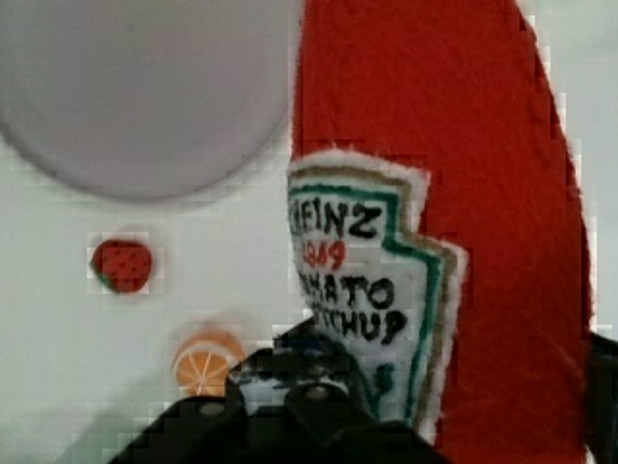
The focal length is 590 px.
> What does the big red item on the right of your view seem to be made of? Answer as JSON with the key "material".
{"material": "felt"}
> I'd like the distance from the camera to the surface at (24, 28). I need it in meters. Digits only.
0.385
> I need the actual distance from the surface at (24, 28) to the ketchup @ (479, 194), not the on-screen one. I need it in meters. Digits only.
0.360
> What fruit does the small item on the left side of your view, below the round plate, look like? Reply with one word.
Strawberry
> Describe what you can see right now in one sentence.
I'm looking down at a white surface with a large red felt ketchup bottle close to my gripper, a toy strawberry, a toy orange slice and part of a round, pale grey plate.
